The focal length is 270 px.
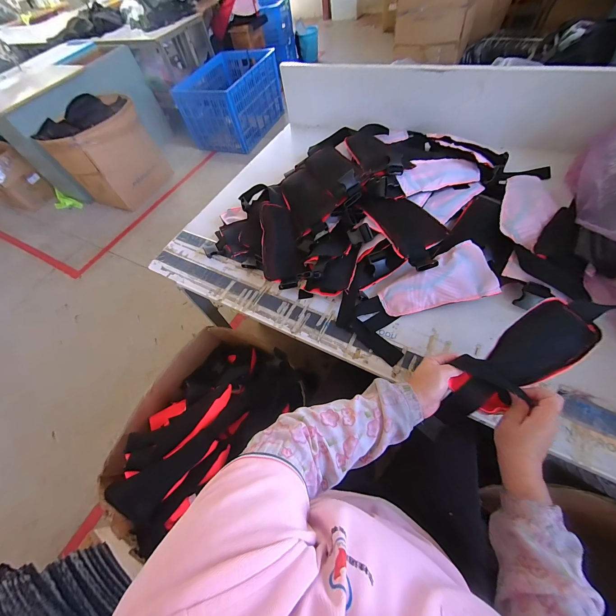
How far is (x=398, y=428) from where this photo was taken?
389 mm

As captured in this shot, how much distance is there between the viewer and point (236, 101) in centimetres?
209.8

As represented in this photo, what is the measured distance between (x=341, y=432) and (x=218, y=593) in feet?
0.807

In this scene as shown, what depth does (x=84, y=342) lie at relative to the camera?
64.13 inches

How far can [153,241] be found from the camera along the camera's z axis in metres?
1.932

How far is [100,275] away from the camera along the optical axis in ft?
6.232

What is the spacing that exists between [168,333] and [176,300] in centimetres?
21.4

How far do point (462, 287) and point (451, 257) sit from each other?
73 millimetres

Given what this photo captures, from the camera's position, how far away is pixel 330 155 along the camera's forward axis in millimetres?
771

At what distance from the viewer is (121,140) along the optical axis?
78.65 inches

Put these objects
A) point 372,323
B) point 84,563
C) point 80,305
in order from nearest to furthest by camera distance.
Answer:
1. point 372,323
2. point 84,563
3. point 80,305

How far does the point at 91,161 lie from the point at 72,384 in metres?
1.507

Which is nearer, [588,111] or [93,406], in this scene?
[588,111]

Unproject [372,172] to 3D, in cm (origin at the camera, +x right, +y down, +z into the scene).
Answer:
(16.5, -34.5, 69.5)

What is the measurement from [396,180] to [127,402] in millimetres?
1583

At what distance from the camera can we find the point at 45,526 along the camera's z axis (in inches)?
45.50

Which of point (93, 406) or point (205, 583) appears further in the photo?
point (93, 406)

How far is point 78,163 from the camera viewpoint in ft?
6.166

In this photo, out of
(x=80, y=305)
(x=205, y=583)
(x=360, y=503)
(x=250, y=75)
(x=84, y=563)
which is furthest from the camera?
(x=250, y=75)

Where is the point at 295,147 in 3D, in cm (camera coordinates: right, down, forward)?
(-5.1, -64.0, 108.4)

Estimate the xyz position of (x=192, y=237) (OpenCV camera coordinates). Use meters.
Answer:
(-0.367, -0.224, 0.866)

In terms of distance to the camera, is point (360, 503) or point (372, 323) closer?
point (360, 503)

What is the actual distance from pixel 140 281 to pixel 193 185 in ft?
2.879
